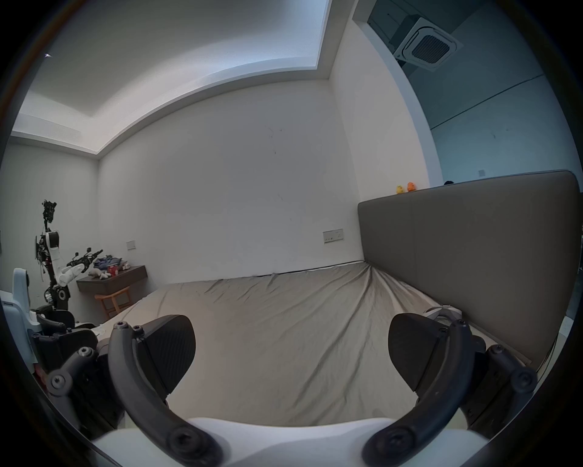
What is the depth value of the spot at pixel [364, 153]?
Approximately 3.7 ft.
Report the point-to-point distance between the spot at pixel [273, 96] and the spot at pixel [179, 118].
Around 3.3 ft.
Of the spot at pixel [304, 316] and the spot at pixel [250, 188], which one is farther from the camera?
The spot at pixel [250, 188] is more distant.
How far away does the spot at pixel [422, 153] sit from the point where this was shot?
The spot at pixel [422, 153] sits about 1.9 ft away.
